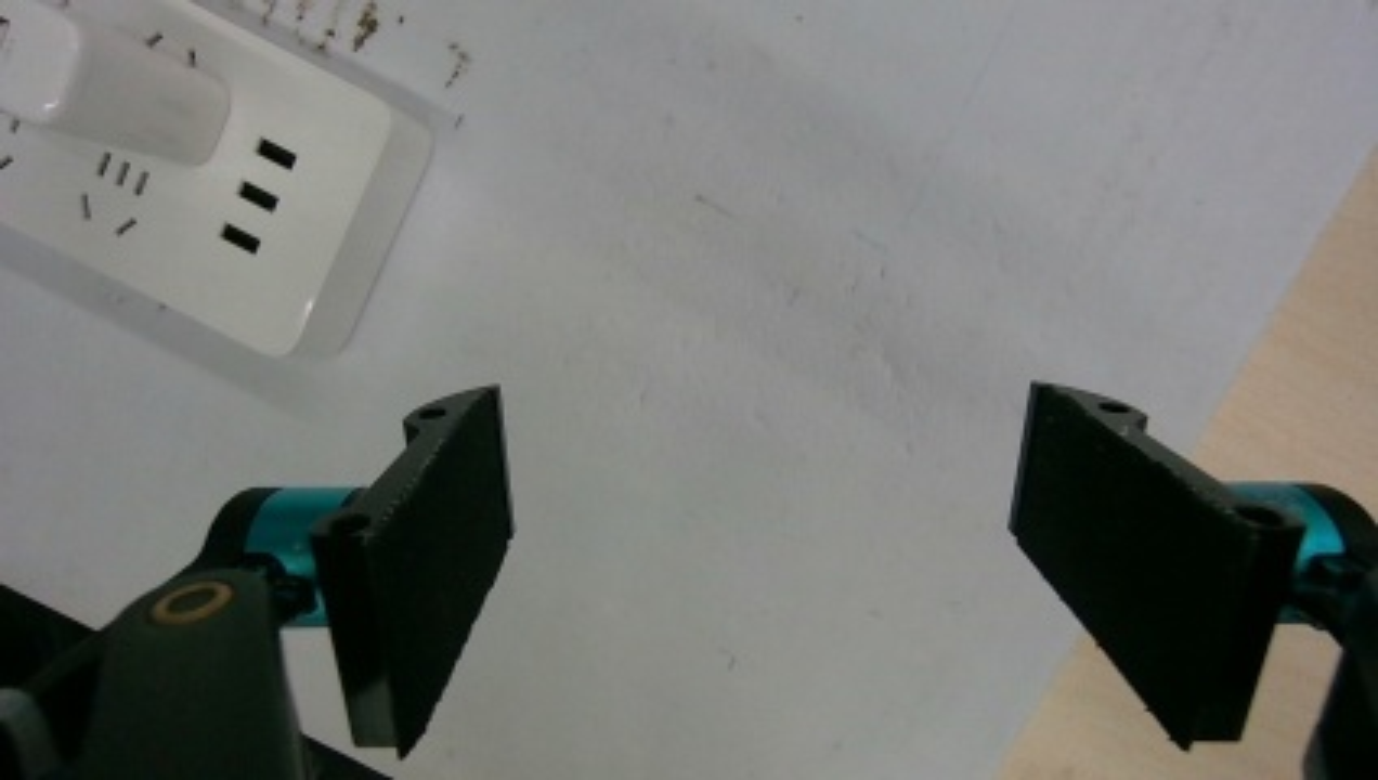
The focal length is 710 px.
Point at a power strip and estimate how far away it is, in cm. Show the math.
Location: (245, 235)
Edges: (142, 291), (266, 44)
Apparent size = √((266 − 142)² + (291 − 44)²) = 276 px
Physical size ≈ 8.4 cm
Distance = focal length × physical size ÷ apparent size = 710 × 8.4 ÷ 276 = 21.6 cm
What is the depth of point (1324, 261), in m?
0.235
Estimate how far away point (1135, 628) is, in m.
0.079
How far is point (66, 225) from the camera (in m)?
0.213
